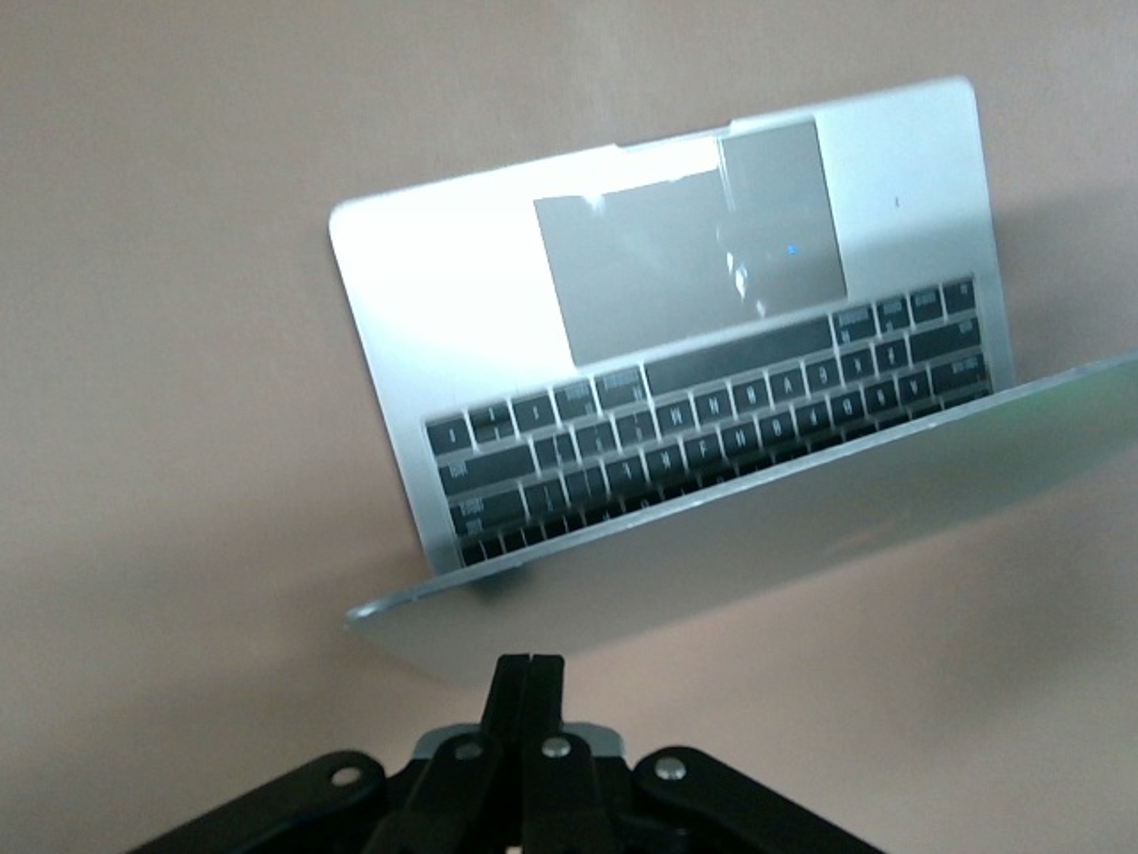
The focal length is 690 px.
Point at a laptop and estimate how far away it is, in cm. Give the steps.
Position in the image: (617, 337)
Edges: (380, 397), (997, 263)
Apparent size = √((997 - 380)² + (397 - 263)²) = 631 px
Real size ≈ 30.4 cm
Depth = focal length × real size / apparent size = 690 × 30.4 / 631 = 33.2 cm
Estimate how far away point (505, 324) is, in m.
0.295
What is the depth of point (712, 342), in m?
0.315
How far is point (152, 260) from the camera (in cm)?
27.1
